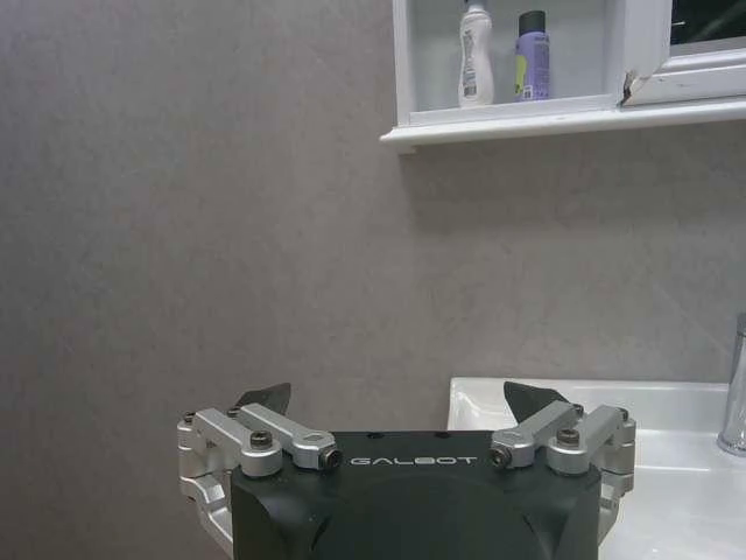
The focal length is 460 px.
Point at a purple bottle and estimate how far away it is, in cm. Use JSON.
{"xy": [532, 47], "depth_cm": 59.9}
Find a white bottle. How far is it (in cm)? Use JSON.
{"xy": [474, 84], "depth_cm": 59.8}
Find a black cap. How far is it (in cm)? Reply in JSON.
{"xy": [532, 20], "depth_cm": 59.9}
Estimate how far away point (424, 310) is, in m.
0.757
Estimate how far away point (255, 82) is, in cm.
75.5
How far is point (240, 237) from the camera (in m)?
0.807
